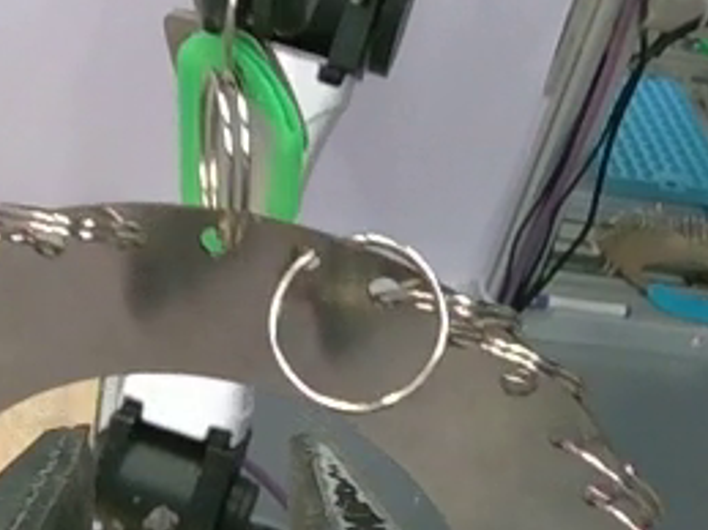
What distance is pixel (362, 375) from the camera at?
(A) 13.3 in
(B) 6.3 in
B
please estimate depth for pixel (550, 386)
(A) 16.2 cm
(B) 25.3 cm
A
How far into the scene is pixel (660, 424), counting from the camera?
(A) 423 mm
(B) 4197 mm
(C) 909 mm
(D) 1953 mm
C
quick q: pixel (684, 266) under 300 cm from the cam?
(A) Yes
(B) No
A
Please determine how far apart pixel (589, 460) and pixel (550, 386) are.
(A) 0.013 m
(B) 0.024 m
A
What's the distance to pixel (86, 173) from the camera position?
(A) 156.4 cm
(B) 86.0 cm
B
